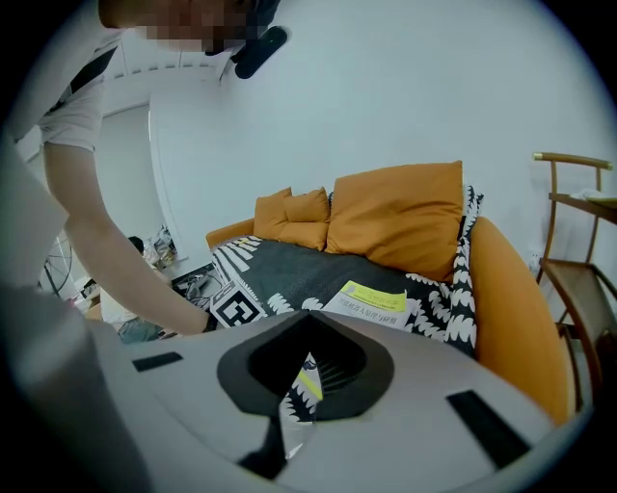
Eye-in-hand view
Prompt: Depth-wise, which is further back, the book or the spot at pixel <198, 134>? Format: JSON
Response: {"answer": "spot at pixel <198, 134>"}

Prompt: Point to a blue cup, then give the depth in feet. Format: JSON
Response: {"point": null, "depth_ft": null}

